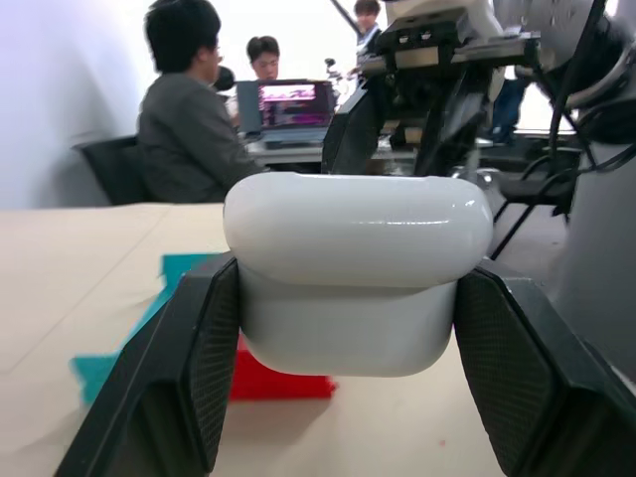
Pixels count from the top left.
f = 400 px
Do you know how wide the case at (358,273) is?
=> 4.7 centimetres.
